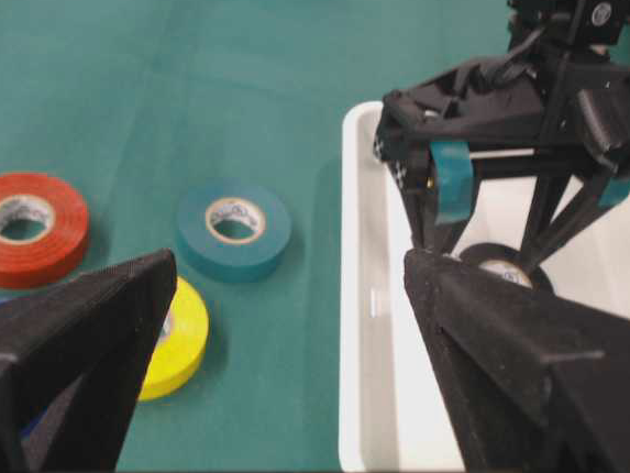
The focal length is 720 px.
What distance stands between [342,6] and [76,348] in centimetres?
58.4

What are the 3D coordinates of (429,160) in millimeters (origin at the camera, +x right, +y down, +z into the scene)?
(54, -36, 337)

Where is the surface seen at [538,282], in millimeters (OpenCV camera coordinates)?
(141, 29, 450)

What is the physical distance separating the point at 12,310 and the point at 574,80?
271mm

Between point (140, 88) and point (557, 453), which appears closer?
point (557, 453)

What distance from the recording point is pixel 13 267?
0.386m

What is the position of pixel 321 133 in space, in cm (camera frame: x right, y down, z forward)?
(0.5, -7.6, 52.8)

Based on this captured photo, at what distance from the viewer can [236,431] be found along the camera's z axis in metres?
0.371

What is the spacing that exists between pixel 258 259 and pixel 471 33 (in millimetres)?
356

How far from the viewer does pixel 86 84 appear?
509 millimetres

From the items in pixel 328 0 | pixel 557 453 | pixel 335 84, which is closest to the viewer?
pixel 557 453

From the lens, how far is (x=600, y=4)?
31.2cm

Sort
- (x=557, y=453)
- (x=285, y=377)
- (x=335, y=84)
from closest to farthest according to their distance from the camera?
1. (x=557, y=453)
2. (x=285, y=377)
3. (x=335, y=84)

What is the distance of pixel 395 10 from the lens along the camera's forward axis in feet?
2.147

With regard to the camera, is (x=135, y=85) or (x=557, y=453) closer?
(x=557, y=453)

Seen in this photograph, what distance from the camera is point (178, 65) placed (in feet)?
1.779

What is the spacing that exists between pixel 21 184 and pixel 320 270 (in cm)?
18.7

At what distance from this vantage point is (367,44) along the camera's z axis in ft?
2.006

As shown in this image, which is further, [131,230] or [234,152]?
[234,152]

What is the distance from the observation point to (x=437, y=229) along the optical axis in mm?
354

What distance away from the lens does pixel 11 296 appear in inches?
15.52

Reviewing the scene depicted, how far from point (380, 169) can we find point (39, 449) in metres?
0.415

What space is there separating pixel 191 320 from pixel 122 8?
307mm
